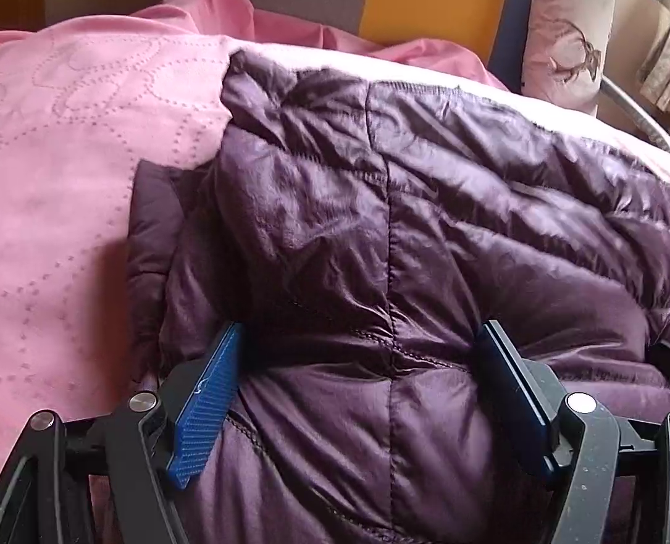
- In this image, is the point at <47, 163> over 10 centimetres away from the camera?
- yes
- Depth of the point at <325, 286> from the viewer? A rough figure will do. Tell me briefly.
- Looks like 12 centimetres.
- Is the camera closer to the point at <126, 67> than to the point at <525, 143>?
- no
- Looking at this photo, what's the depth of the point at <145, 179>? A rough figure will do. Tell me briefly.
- 16 centimetres or so.
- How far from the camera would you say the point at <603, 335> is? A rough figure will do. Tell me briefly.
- It's roughly 12 centimetres from the lens.
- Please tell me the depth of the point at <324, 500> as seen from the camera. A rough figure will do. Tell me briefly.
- It's roughly 9 centimetres from the lens.
